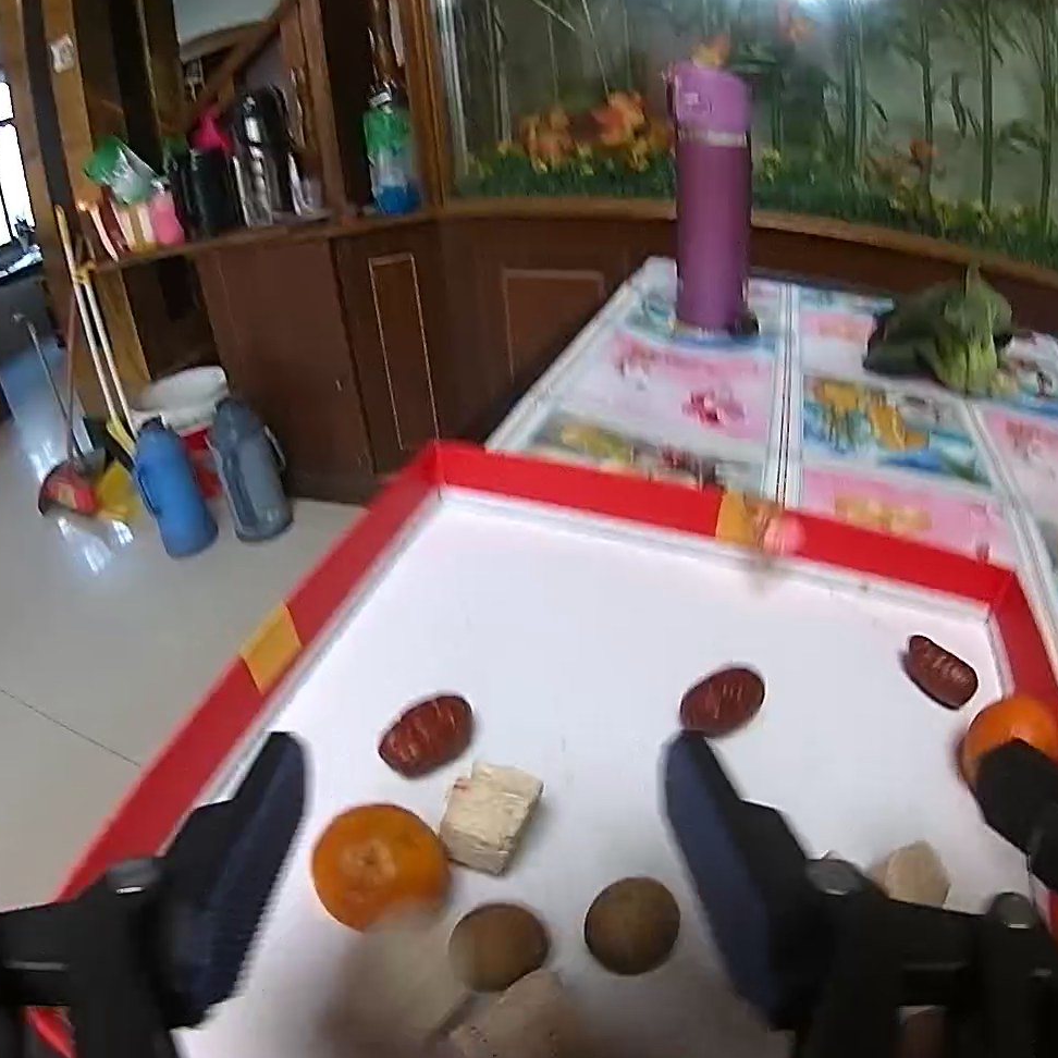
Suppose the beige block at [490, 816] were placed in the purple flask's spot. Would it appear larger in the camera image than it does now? no
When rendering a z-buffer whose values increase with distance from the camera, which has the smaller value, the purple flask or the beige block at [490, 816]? the beige block
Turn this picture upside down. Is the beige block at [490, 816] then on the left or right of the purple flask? right
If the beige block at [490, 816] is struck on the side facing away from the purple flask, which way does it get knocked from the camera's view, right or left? right
